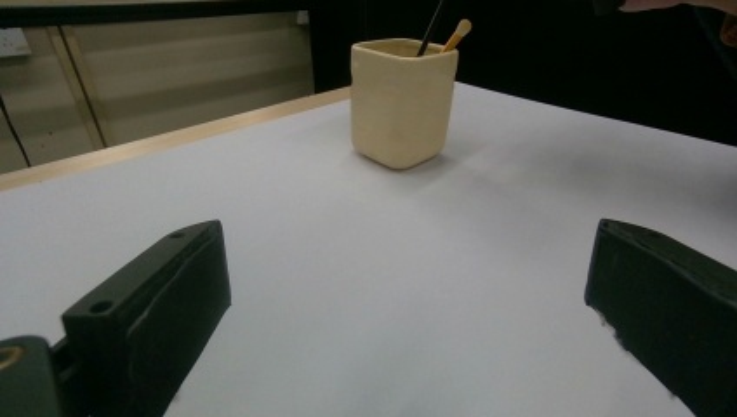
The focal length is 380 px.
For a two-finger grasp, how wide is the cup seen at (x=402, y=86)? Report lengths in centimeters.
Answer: 9.8 centimeters
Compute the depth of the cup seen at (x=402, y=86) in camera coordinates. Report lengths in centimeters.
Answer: 33.1 centimeters
